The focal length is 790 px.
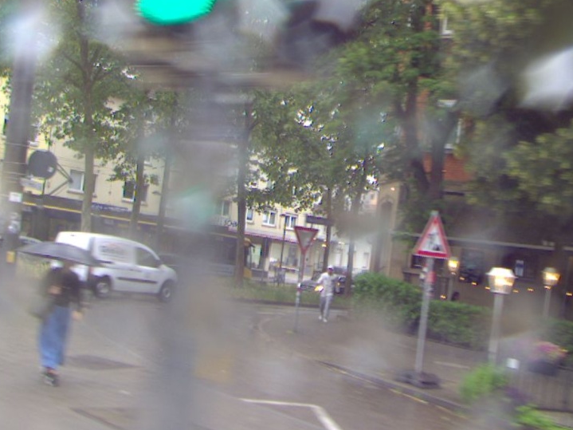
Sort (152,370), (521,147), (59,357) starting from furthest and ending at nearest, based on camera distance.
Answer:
(521,147) > (152,370) > (59,357)

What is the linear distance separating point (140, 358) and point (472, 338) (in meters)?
8.86

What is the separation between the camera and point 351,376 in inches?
582

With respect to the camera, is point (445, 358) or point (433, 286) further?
point (433, 286)

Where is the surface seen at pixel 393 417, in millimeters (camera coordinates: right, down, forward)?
(1460, 2665, 10517)

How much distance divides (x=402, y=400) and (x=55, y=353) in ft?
19.9

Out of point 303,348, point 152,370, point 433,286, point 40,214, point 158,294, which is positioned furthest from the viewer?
point 40,214

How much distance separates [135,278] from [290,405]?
1434 centimetres

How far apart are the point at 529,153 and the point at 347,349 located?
6729 mm

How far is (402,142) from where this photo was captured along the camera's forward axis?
21.3 meters

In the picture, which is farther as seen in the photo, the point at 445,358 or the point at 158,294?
the point at 158,294

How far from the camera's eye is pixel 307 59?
2599 mm

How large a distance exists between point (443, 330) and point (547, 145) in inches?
247

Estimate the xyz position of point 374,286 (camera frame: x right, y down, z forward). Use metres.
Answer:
(2.47, 1.95, 21.83)

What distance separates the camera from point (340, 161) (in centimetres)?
1976

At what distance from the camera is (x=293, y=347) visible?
60.3ft

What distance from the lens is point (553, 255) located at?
907 inches

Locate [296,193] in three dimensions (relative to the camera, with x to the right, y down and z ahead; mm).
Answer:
(736, -1328, 54329)

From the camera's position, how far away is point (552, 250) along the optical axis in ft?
66.1

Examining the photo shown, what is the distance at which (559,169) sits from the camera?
539 inches

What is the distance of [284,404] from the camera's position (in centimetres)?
984

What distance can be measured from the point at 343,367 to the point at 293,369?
1.63m

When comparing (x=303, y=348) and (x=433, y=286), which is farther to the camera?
(x=433, y=286)
